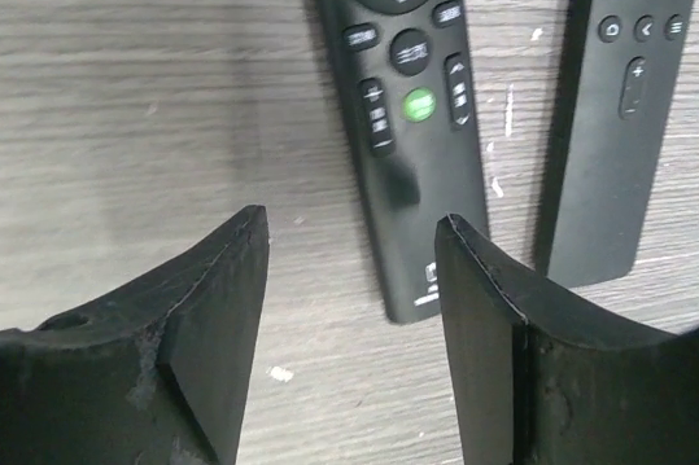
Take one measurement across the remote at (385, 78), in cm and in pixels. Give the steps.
True size ≈ 3.7 cm
Endpoints: (336, 87), (470, 64)
Size in pixels = √((470 - 336)² + (87 - 64)²) = 136 px
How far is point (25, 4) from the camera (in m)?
0.128
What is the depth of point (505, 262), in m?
0.105
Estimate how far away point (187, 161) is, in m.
0.152
